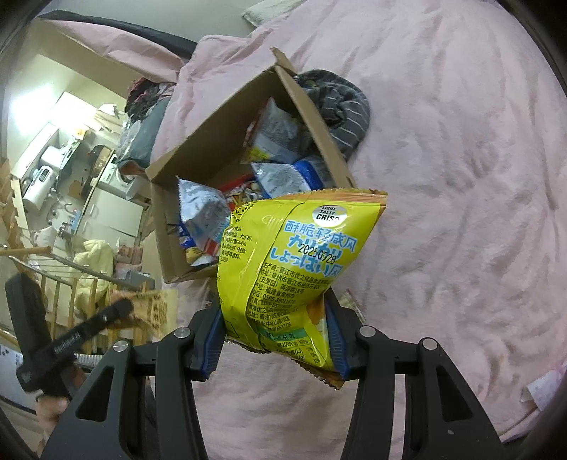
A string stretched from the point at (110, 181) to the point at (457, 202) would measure 306.7 centimetres.
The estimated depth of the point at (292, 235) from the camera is 8.6 centimetres.
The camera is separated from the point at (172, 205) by 35.0 centimetres.
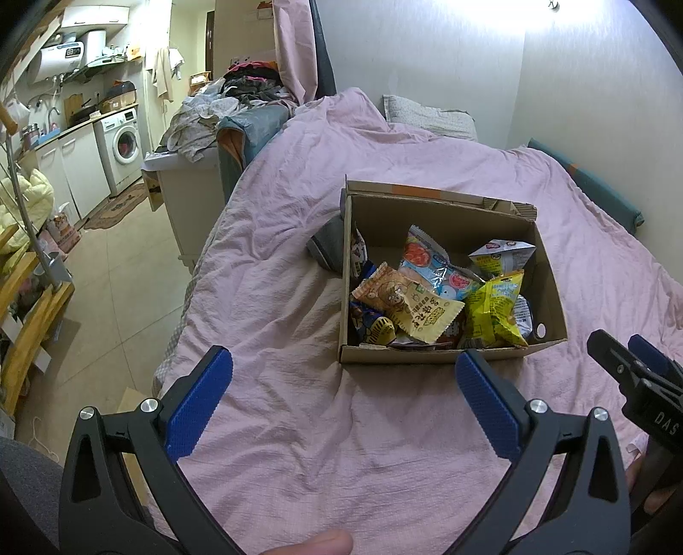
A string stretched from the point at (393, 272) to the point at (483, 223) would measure 16.2 centimetres.
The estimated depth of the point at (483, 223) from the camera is 32.6 centimetres.
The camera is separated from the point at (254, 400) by 24.0 centimetres.
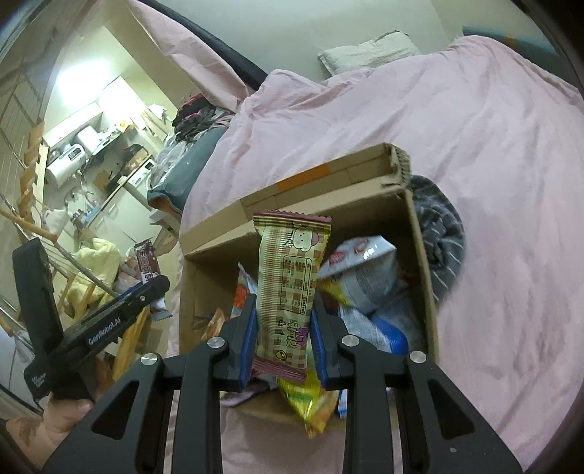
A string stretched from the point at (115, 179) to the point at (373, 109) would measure 293.8 centimetres.
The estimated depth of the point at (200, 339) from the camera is 27.2 centimetres.
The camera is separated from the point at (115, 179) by 219.3 centimetres.
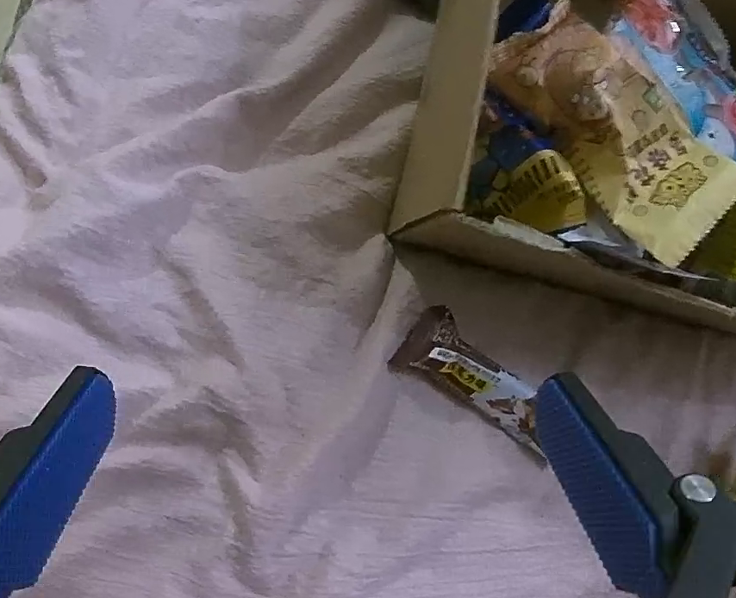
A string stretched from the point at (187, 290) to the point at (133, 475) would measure 7.2 centimetres.
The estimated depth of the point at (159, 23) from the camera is 22.7 centimetres.
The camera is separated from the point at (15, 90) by 20.5 centimetres.
